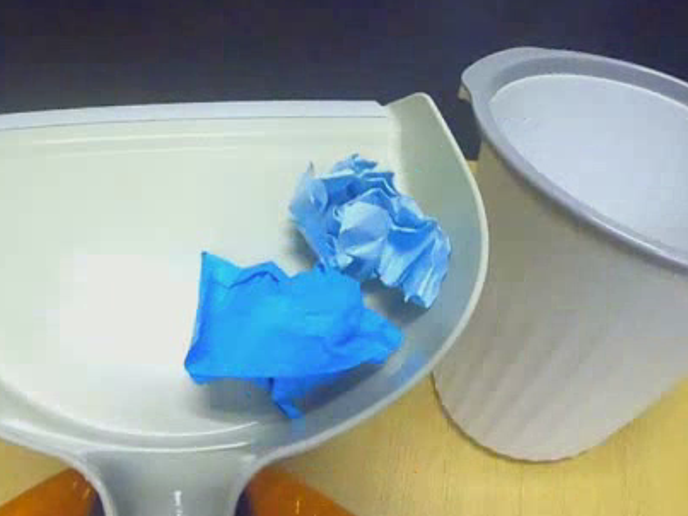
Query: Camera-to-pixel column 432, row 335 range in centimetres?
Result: Judging by eye, pixel column 432, row 335 is 15.1 cm from the camera.
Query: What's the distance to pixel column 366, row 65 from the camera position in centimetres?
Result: Measured from the camera, pixel column 366, row 65 is 58.2 cm away.
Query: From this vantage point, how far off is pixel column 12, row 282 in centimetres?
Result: Pixel column 12, row 282 sits 14.8 cm from the camera.
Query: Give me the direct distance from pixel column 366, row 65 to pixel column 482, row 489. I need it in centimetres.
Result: The vector from pixel column 366, row 65 to pixel column 482, row 489 has a length of 48.7 cm.
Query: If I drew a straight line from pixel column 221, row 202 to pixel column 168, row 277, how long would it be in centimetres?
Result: Pixel column 221, row 202 and pixel column 168, row 277 sit about 3.3 cm from each other.
